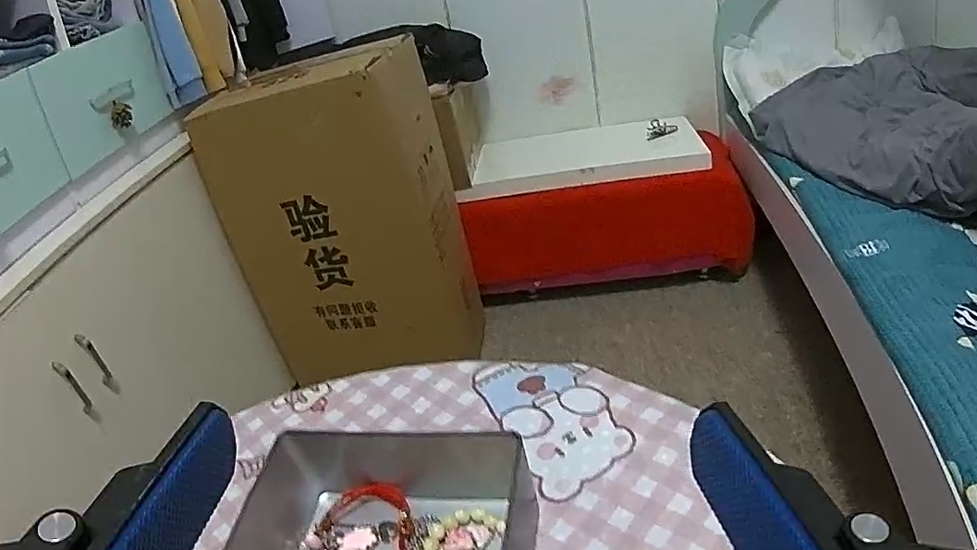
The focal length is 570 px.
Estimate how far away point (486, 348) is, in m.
1.52
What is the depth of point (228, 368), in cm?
117.8
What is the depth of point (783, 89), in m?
1.26
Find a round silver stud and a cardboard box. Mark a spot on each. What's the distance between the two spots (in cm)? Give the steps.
Round silver stud: pixel (871, 529), depth ≈ 5.8 cm
Cardboard box: pixel (455, 107), depth ≈ 144.1 cm
Offset across the image ≈ 41.0 cm
Depth offset = 144.1 - 5.8 = 138.3 cm
Distance = √(offset across the image² + depth offset²) = √(41.0² + 138.3²) = 144.2 cm
